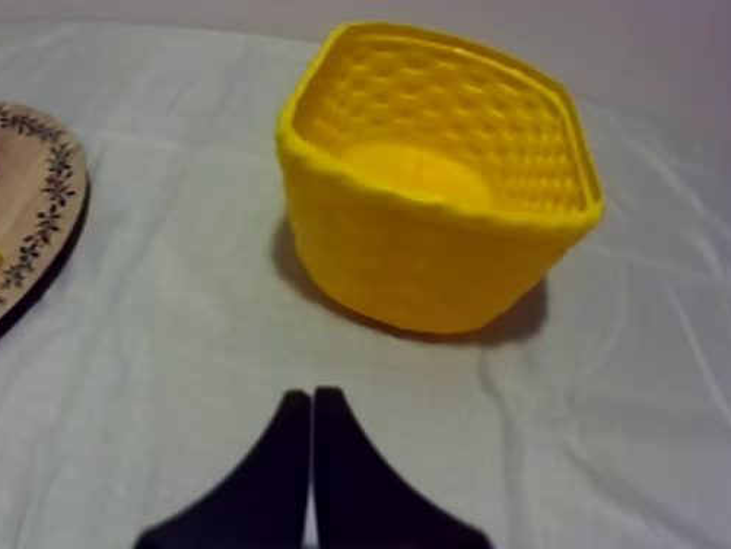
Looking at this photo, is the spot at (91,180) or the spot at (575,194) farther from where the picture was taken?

Of the spot at (91,180) and the spot at (575,194), the more remote from the camera is the spot at (91,180).

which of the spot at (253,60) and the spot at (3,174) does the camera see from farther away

Of the spot at (253,60) and the spot at (3,174), the one with the larger depth is the spot at (253,60).

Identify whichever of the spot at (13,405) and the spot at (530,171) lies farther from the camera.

Of the spot at (13,405) and the spot at (530,171), the camera is farther from the spot at (530,171).

